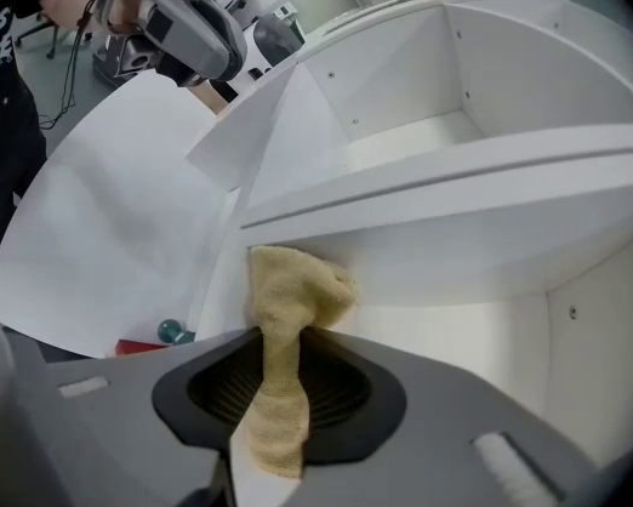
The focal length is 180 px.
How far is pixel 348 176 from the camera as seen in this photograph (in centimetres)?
8.7

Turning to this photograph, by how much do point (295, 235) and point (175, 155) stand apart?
2.235ft

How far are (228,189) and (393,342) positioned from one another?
0.734 metres

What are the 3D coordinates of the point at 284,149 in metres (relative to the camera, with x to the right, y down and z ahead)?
(-0.032, -0.112, 0.177)

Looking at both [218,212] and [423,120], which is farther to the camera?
[218,212]

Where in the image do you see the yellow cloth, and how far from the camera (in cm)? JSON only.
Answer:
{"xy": [286, 334], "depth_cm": 10.3}

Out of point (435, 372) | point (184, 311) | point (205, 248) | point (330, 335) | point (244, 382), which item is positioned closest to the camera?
point (435, 372)

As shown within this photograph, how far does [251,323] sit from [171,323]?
0.527 m

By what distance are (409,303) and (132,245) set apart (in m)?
0.660

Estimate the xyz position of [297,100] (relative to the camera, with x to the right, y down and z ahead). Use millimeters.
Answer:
(-21, -228, 220)

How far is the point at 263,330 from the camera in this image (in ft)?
0.338

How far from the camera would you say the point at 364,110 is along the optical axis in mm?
366

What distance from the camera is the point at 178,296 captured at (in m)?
0.482

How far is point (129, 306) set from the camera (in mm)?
346

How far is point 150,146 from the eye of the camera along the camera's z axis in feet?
1.288

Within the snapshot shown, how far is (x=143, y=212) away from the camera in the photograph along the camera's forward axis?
39.4 cm

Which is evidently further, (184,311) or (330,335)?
(184,311)

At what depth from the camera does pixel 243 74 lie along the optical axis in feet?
2.509
